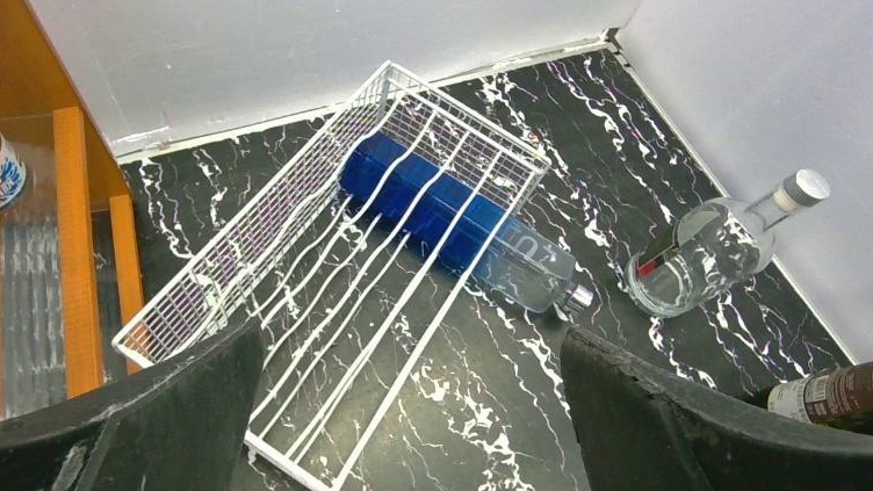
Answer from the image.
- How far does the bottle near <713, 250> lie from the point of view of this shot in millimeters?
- 510 mm
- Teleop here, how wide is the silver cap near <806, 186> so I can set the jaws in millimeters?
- 35 mm
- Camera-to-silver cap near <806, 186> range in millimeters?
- 436 mm
